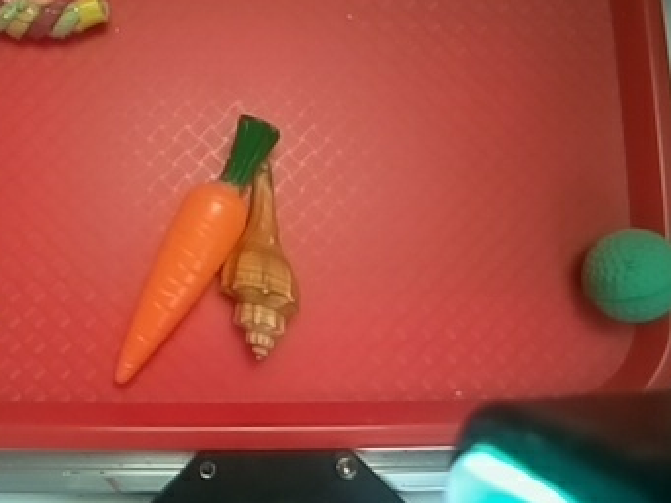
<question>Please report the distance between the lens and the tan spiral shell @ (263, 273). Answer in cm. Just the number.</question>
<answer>26.7</answer>
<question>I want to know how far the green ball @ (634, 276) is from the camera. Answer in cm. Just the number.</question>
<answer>28.6</answer>
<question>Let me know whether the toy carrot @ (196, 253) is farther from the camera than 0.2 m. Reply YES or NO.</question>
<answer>YES</answer>
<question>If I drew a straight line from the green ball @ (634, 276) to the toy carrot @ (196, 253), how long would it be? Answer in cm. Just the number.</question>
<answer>18.3</answer>
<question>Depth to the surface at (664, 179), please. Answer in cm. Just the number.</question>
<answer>31.2</answer>
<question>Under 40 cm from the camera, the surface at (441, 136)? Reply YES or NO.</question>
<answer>YES</answer>
